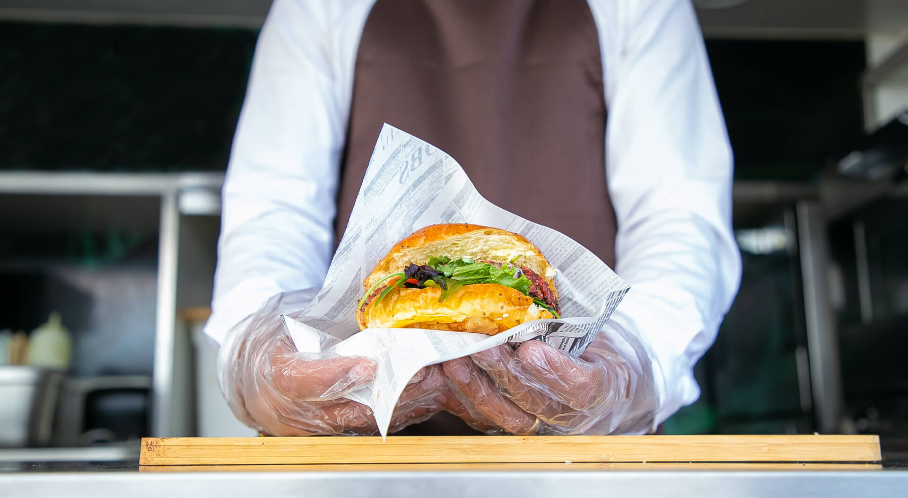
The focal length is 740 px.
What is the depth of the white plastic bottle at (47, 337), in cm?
258.4
